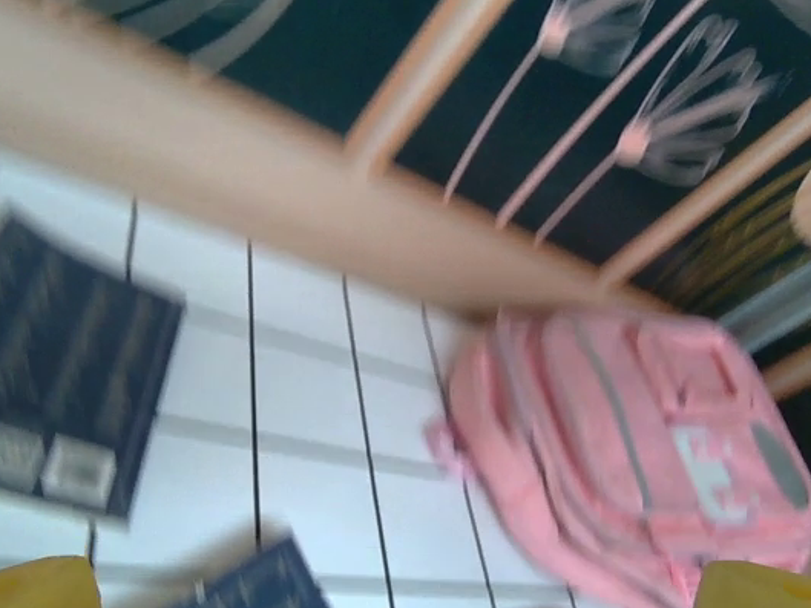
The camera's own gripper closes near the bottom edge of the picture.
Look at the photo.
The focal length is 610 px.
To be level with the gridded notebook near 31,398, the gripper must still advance 228 millimeters.
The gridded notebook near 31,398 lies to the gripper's left.
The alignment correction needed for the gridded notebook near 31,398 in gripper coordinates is 205 millimeters left and 95 millimeters down.
